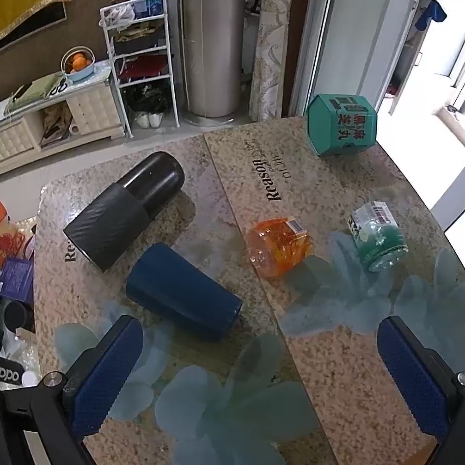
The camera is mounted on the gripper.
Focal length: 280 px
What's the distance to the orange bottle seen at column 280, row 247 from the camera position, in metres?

0.310

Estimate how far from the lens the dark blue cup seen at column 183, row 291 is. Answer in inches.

10.7

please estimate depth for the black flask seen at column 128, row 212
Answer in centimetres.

31.5

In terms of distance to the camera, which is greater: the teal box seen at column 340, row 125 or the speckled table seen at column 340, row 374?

teal box

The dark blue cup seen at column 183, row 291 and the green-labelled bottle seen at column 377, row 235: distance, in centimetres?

23.7

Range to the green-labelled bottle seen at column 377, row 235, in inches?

13.1

